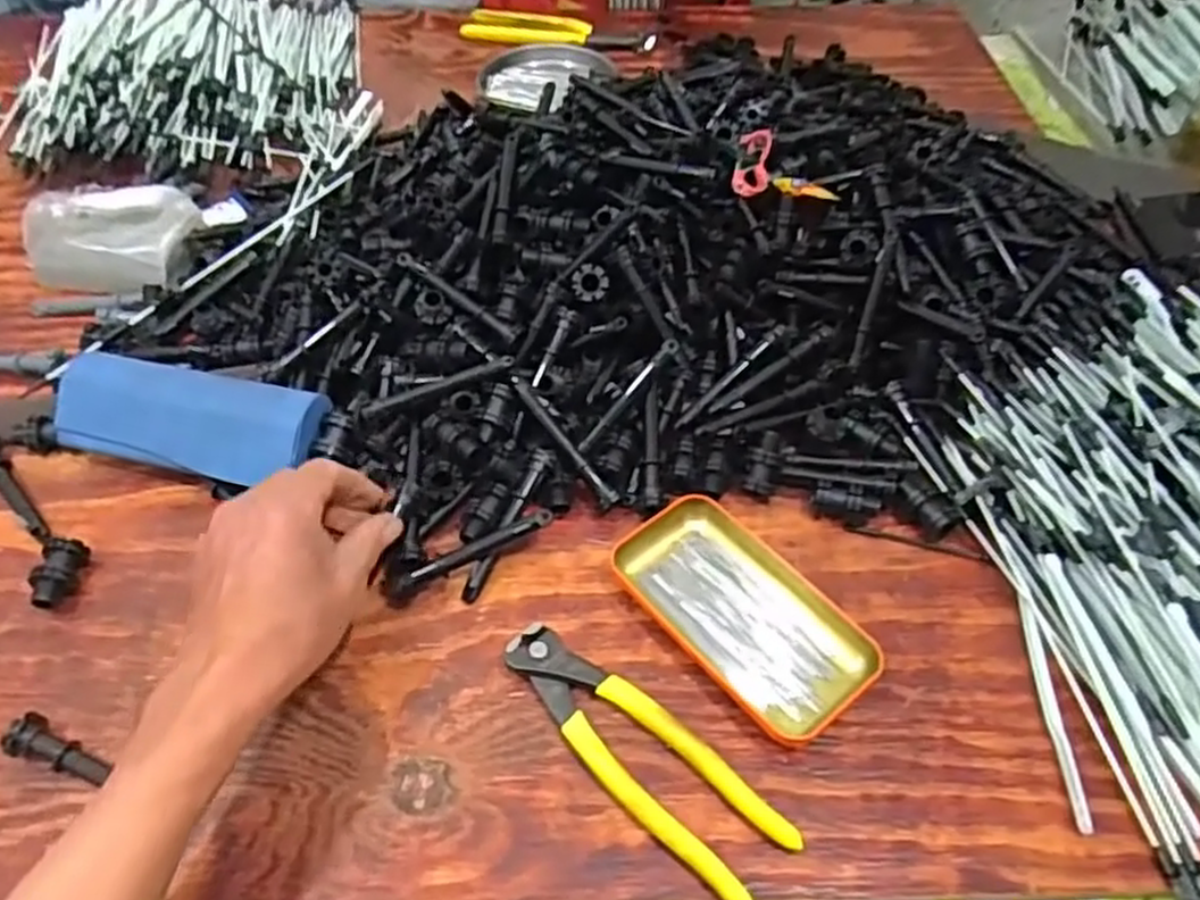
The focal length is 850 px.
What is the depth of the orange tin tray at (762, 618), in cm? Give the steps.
Edge pixels: (649, 518), (843, 712)
Actual size across the line of sight ≈ 14.7 cm
Size in pixels = √((843 − 649)² + (712 − 518)²) = 274 px
Distance = focal length × actual size / size in pixels = 850 × 14.7 / 274 = 45.6 cm
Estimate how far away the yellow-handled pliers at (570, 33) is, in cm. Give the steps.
Edge pixels: (462, 23), (658, 41)
Actual size across the line of sight ≈ 21.0 cm
Size in pixels = √((658 − 462)² + (41 − 23)²) = 197 px
Distance = focal length × actual size / size in pixels = 850 × 21.0 / 197 = 90.6 cm
